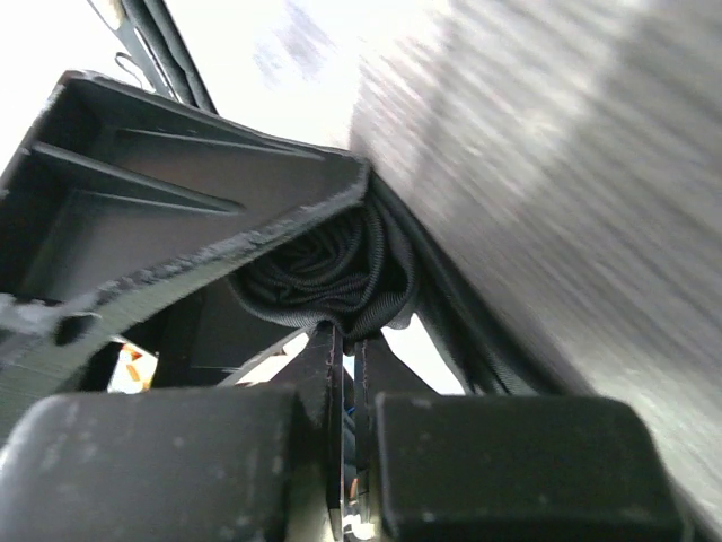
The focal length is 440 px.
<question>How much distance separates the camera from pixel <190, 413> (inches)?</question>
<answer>1.3</answer>
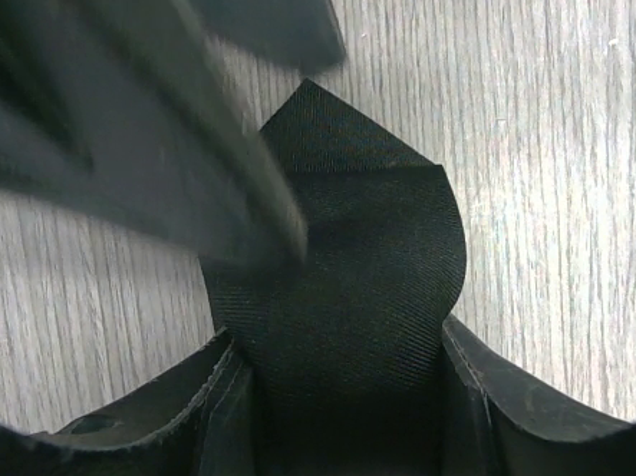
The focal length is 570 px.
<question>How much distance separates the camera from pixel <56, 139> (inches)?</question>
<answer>3.0</answer>
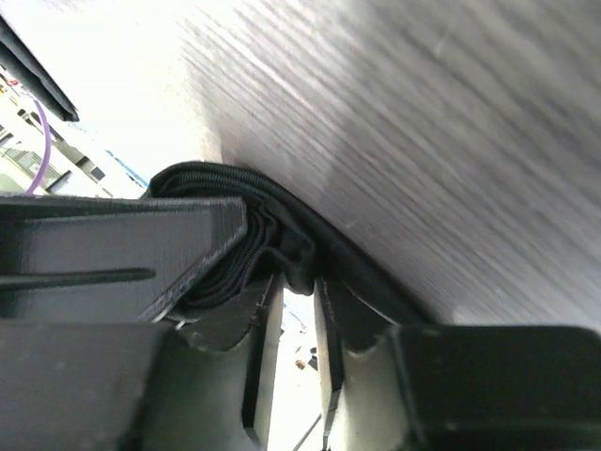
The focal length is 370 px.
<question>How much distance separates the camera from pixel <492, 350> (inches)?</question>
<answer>1.3</answer>
